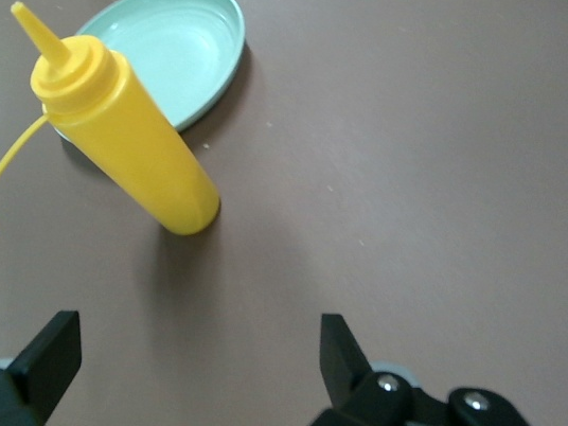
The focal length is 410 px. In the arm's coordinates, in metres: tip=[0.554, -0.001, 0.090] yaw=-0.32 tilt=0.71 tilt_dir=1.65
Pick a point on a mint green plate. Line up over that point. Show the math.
Mint green plate: at (178, 31)
Spot straight below the gripper: (262, 348)
Error right in the image ≈ -0.068 m
Error up in the image ≈ 0.292 m
Image right, in the arm's axes = (cos(yaw), sin(yaw)) = (cos(-0.32), sin(-0.32)) = (0.949, -0.315)
Image up, in the arm's axes = (-sin(yaw), cos(yaw)) = (0.315, 0.949)
Move = error right × image right + error up × image up = -0.068 × (0.949, -0.315) + 0.292 × (0.315, 0.949) = (0.027, 0.299) m
New position = tip + move = (0.554, -0.001) + (0.027, 0.299) = (0.581, 0.298) m
Distance to move = √(0.027² + 0.299²) = 0.300 m
Already lined up (within 0.02 m)? 0.300 ≥ 0.02, so no
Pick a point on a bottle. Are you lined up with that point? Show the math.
Bottle: at (88, 89)
Spot straight below the gripper: (262, 348)
Error right in the image ≈ -0.034 m
Error up in the image ≈ 0.090 m
Image right, in the arm's axes = (cos(yaw), sin(yaw)) = (cos(-0.32), sin(-0.32)) = (0.949, -0.315)
Image up, in the arm's axes = (-sin(yaw), cos(yaw)) = (0.315, 0.949)
Move = error right × image right + error up × image up = -0.034 × (0.949, -0.315) + 0.090 × (0.315, 0.949) = (-0.004, 0.096) m
New position = tip + move = (0.554, -0.001) + (-0.004, 0.096) = (0.550, 0.095) m
Distance to move = √((-0.004)² + 0.096²) = 0.096 m
Lined up (within 0.02 m)? 0.096 ≥ 0.02, so no
